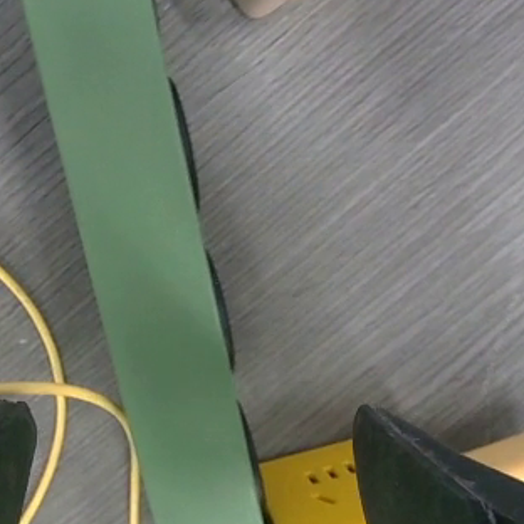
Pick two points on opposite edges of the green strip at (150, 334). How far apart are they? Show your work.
Actual size ~ 2.6 cm
Endpoints: (110, 344), (217, 318)
Size in pixels = sqrt((217 - 110)**2 + (344 - 318)**2) = 110 px
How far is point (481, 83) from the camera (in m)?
0.209
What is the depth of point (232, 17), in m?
0.194
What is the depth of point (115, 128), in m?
0.146
